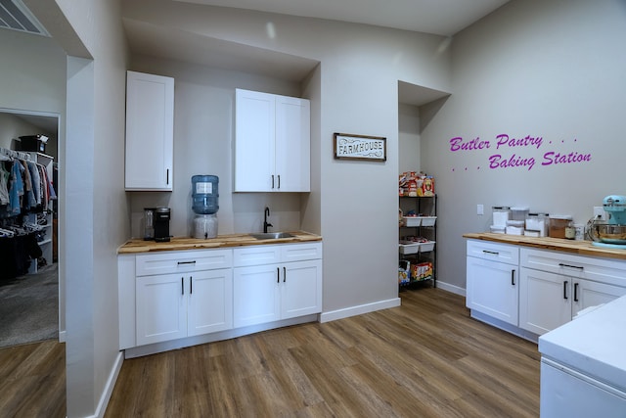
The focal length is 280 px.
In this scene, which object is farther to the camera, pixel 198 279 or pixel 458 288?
pixel 458 288

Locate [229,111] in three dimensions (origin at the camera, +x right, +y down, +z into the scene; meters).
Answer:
(-0.92, -1.08, 3.11)

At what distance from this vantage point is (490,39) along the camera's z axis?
334cm

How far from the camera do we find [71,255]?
1.52 metres

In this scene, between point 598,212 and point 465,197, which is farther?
point 465,197

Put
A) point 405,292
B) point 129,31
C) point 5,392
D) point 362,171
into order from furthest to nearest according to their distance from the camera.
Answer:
point 405,292 → point 362,171 → point 129,31 → point 5,392

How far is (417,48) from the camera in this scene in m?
3.54

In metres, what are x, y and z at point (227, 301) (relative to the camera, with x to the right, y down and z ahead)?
(-0.77, 0.84, 2.55)

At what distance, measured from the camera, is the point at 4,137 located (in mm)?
4285

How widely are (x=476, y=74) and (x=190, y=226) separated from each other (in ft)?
12.6

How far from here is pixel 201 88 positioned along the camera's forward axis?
3006 millimetres

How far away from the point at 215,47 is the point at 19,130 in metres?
4.46

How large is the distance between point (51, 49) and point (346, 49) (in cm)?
289

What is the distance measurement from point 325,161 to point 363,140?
0.55 metres

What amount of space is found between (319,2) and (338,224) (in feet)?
7.24

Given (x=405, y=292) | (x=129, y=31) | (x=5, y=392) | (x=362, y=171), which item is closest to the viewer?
(x=5, y=392)

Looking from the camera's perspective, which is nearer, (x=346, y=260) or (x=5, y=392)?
(x=5, y=392)

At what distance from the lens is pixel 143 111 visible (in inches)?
99.3

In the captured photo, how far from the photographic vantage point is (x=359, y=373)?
6.88 feet

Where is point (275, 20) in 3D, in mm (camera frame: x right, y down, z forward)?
(-371, -1858, 2775)

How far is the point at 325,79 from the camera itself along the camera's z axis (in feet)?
9.89

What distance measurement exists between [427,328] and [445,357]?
1.73 ft

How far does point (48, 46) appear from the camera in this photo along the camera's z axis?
8.69ft
